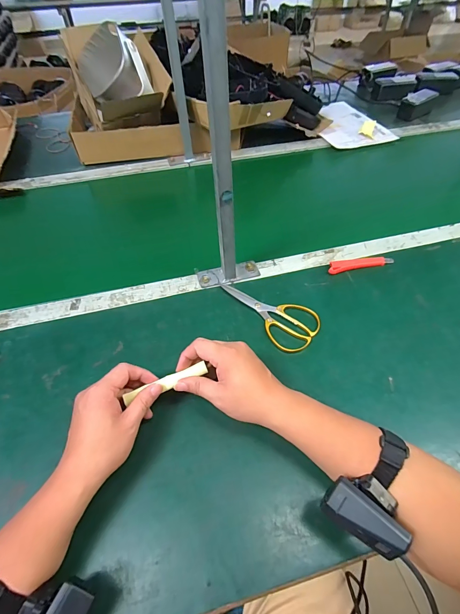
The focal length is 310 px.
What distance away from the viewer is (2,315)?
19.82 inches

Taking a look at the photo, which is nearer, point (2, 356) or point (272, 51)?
point (2, 356)

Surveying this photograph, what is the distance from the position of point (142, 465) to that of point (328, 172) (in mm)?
989

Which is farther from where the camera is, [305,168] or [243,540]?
[305,168]

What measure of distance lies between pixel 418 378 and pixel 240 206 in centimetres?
77.3

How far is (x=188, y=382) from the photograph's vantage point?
37.2cm

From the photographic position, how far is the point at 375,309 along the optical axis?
513mm

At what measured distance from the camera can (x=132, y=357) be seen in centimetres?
45.5

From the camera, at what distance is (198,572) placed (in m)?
0.308

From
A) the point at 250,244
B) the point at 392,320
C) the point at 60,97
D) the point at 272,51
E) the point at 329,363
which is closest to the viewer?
the point at 329,363

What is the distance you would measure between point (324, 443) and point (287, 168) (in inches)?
35.45

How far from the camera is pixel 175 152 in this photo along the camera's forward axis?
0.814 m

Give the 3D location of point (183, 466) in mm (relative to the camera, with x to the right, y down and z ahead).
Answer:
(-55, 188, 368)

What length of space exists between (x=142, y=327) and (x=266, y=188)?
0.731m

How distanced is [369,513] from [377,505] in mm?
10

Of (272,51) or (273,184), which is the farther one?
(272,51)

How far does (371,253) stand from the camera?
585 mm

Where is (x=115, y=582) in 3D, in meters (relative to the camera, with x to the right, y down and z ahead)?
(-0.112, 0.267, 0.303)

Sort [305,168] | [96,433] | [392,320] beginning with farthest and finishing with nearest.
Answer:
[305,168] → [392,320] → [96,433]

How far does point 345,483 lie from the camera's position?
0.943ft

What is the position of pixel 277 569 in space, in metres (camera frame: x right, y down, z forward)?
(0.048, 0.260, 0.310)

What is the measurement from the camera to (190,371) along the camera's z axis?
1.264ft

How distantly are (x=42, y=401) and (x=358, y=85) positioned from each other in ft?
4.586
